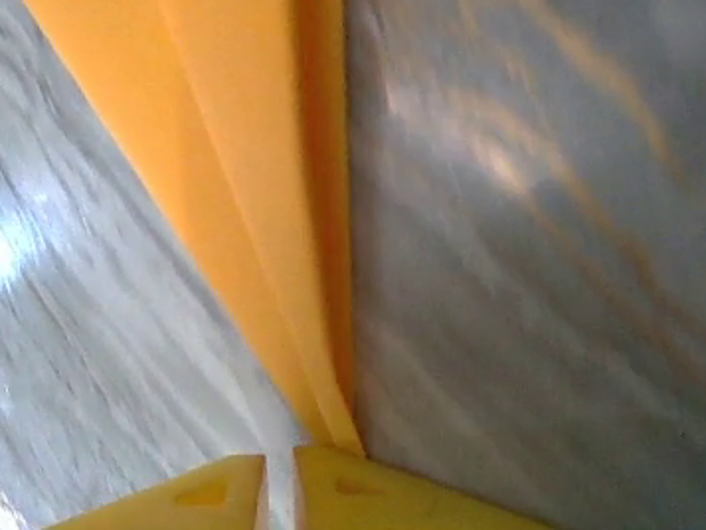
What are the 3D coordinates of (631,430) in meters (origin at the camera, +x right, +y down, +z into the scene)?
(0.022, 0.013, 0.066)

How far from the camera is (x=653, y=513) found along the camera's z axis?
6.8cm

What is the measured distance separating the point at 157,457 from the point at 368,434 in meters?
0.05

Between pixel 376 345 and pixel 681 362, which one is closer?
pixel 681 362

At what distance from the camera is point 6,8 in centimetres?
10.1

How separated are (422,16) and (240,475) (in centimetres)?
5.1

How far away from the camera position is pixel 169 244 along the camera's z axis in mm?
98

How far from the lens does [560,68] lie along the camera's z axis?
56mm

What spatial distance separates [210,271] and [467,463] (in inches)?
1.42

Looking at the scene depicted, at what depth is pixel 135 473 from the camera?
13.2cm

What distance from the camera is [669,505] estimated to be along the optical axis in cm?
6.6

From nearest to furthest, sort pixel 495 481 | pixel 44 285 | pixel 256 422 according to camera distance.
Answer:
pixel 495 481 < pixel 256 422 < pixel 44 285

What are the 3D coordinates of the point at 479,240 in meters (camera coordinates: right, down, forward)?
(0.011, -0.002, 0.067)

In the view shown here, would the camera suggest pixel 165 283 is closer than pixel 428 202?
No

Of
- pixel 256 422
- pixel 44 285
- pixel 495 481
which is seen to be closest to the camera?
pixel 495 481

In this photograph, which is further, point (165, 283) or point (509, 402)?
point (165, 283)

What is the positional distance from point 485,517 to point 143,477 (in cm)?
7.3

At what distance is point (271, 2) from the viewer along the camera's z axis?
68mm

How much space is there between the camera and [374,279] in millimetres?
77

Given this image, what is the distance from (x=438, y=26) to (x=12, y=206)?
89 mm

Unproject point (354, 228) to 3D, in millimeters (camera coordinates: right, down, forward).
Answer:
(0, -4, 76)

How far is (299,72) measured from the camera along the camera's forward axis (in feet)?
0.23
